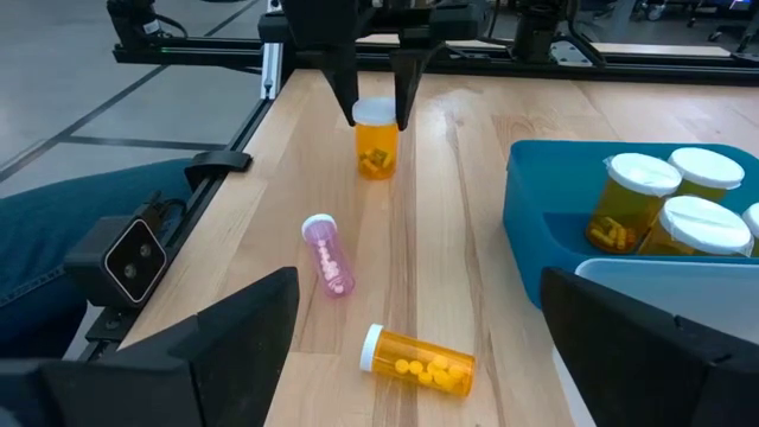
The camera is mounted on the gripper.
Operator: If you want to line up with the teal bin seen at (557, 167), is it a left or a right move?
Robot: right
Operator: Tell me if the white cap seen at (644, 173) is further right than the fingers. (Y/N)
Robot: Y
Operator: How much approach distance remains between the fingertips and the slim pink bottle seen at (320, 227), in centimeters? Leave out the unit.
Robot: 17.0
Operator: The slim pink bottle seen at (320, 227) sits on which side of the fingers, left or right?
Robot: left
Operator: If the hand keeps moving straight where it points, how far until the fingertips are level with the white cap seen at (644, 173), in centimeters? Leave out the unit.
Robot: 16.3
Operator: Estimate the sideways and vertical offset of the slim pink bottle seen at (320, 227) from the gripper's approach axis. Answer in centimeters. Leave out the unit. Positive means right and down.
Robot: [-5.6, 5.3]
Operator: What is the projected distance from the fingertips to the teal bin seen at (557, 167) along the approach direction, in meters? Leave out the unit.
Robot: 0.209
